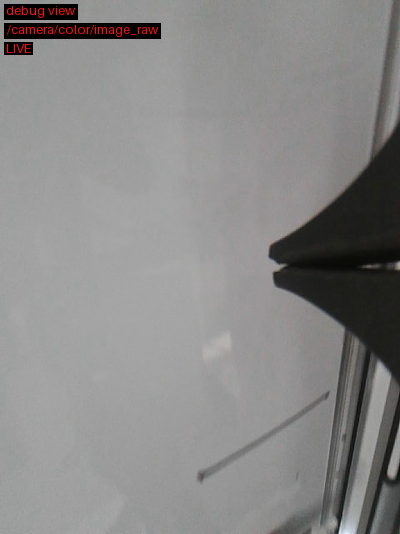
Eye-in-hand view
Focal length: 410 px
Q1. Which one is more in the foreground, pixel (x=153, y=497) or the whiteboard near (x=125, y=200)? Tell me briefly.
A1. The whiteboard near (x=125, y=200), by the look of it.

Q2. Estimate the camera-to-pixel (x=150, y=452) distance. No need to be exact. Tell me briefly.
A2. 22 cm from the camera.

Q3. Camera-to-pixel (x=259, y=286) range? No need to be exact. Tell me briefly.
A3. 22 cm from the camera.

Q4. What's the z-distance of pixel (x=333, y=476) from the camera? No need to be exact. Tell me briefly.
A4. Pixel (x=333, y=476) sits about 35 cm away.

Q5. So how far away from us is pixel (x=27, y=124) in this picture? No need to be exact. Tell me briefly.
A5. Depth: 14 cm.

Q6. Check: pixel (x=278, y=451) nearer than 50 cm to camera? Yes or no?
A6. Yes.

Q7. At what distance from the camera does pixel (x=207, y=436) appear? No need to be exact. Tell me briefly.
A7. Roughly 23 cm from the viewpoint.

